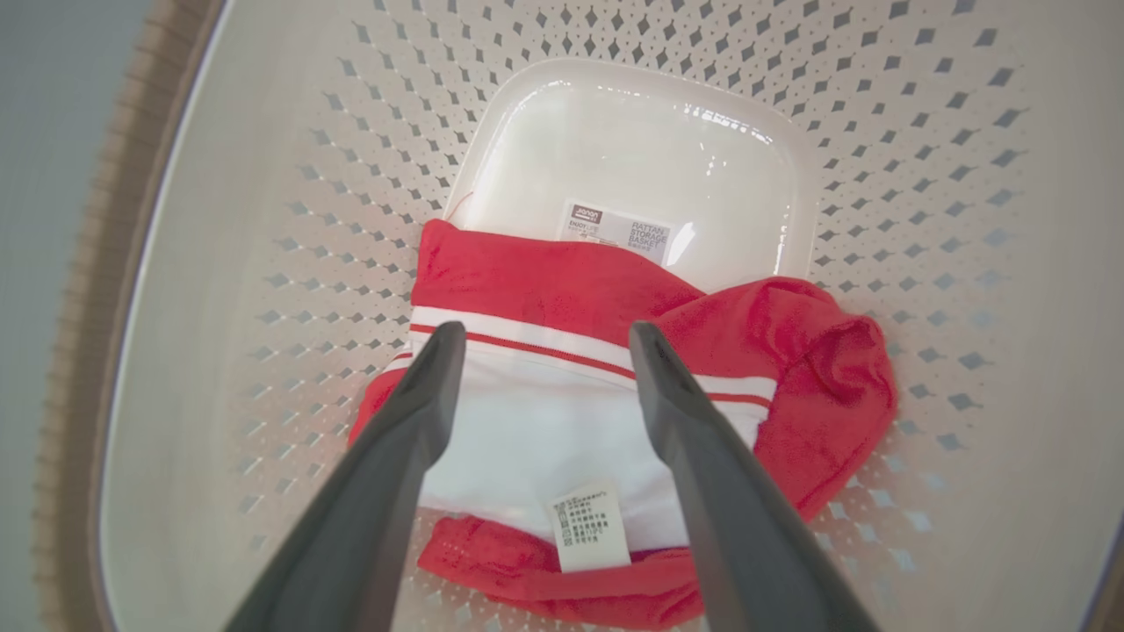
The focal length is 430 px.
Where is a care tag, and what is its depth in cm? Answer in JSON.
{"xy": [588, 527], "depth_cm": 16.0}
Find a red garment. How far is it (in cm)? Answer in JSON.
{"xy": [536, 421], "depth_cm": 17.0}
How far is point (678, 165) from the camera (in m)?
0.23
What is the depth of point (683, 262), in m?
0.23
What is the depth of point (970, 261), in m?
0.13
